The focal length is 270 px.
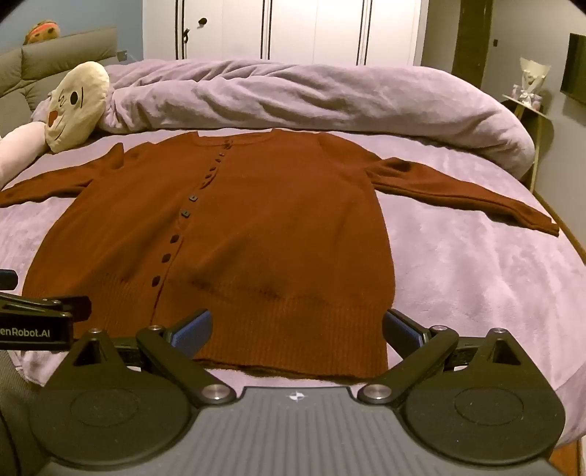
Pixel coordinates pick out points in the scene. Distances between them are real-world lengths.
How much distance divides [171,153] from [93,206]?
206 millimetres

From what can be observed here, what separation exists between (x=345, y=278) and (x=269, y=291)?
7.2 cm

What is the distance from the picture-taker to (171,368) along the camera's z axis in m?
0.06

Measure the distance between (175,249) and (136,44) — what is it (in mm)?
2745

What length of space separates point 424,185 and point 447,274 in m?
0.19

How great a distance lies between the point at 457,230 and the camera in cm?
30.7

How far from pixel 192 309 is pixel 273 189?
0.658 feet

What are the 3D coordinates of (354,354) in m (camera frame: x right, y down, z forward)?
(0.044, 0.082, 0.197)

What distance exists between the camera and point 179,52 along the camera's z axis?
1.83m

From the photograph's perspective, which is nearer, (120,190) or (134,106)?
(120,190)

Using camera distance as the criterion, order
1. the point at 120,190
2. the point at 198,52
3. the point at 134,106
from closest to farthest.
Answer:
the point at 120,190
the point at 134,106
the point at 198,52

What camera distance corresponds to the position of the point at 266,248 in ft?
0.83

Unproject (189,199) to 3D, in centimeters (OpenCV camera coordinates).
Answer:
(-13.7, -6.2, 32.2)

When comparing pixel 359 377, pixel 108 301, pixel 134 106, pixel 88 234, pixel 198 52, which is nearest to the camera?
pixel 359 377

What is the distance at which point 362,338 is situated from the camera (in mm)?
206

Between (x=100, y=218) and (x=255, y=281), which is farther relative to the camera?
(x=100, y=218)

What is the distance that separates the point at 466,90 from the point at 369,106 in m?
0.29

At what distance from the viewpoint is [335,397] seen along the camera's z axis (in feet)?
0.17

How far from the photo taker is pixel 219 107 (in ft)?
1.92

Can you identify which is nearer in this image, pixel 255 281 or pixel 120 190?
pixel 255 281

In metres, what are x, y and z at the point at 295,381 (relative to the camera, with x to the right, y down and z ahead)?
(-0.002, 0.100, 0.187)

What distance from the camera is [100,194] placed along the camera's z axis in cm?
34.9

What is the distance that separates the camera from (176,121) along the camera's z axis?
61.3 cm
